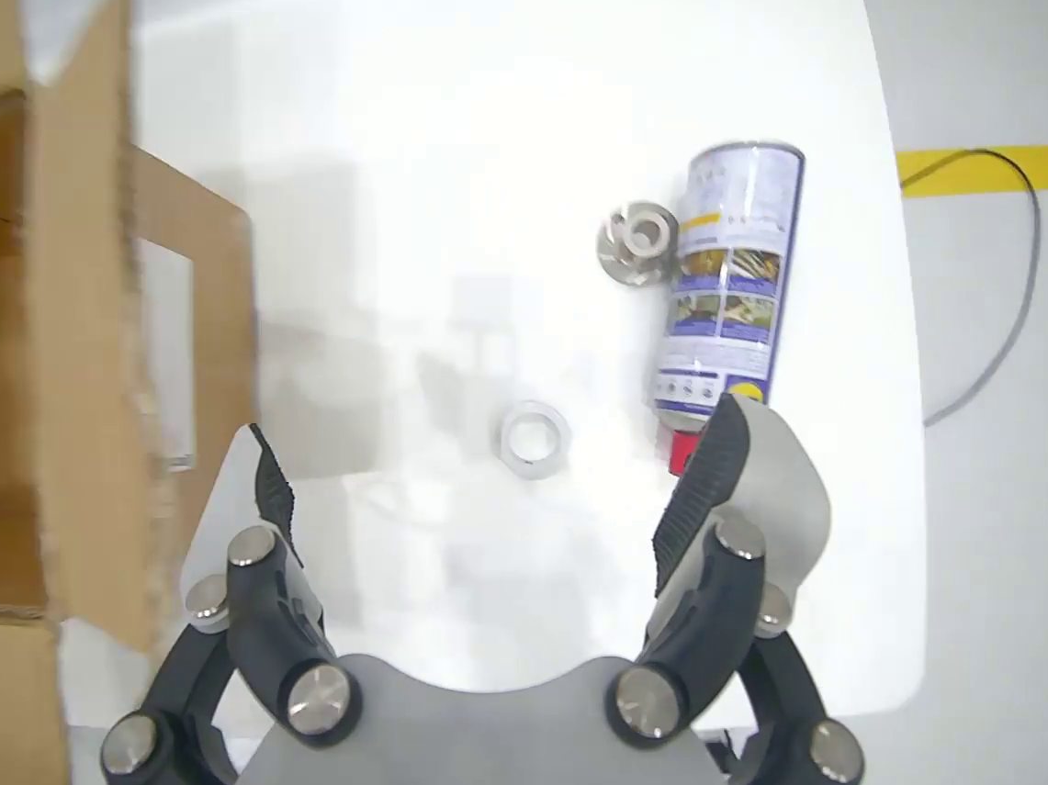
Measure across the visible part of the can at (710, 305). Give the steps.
Physical span ≈ 6.1 cm
Edges: (669, 299), (780, 315)
Span in pixels = √((780 - 669)² + (315 - 299)²) = 112 px
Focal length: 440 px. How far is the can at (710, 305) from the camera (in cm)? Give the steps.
Distance = focal length × physical span / span in pixels = 440 × 6.1 / 112 = 24.0 cm
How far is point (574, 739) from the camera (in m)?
0.055
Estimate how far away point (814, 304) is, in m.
0.293
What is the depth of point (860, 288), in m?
0.289
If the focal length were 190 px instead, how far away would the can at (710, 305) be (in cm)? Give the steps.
Distance = focal length × physical span / span in pixels = 190 × 6.1 / 112 = 10.3 cm
